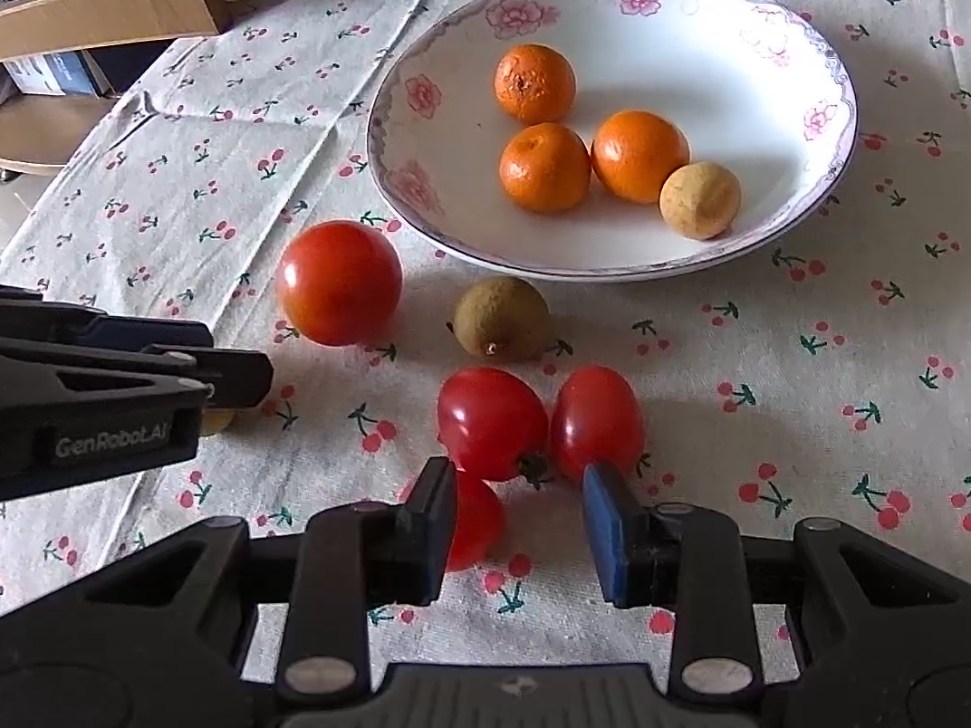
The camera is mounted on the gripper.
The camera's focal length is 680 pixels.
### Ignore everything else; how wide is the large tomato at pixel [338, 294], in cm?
4.2

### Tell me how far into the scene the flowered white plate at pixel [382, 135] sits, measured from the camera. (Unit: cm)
24.7

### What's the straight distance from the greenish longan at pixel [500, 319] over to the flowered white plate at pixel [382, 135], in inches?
3.7

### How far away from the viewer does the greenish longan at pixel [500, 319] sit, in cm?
20.3

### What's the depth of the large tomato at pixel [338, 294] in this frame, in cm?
20.8

